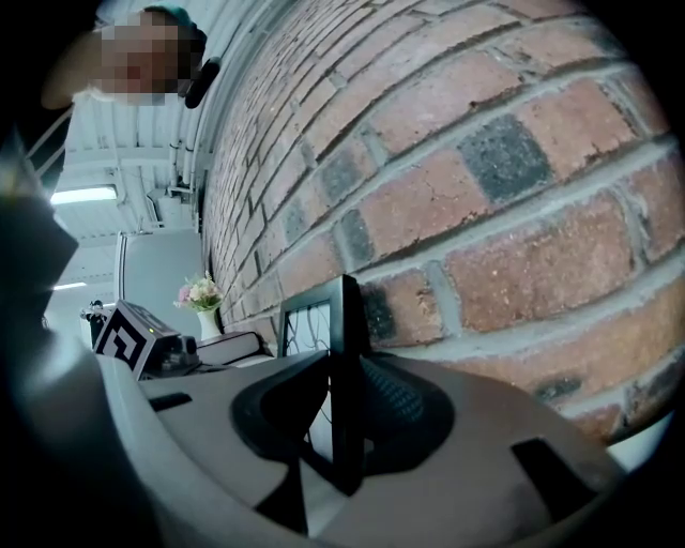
Q1. Of the point at (x=227, y=171) and the point at (x=274, y=273), which has the smaller depth?
A1. The point at (x=274, y=273).

Q2. Say the depth of the point at (x=373, y=304). No need to be exact.
A2. Around 114 millimeters.

Q3. Looking at this photo, what's the depth of the point at (x=373, y=187)? No need to be exact.
A3. Around 106 millimeters.

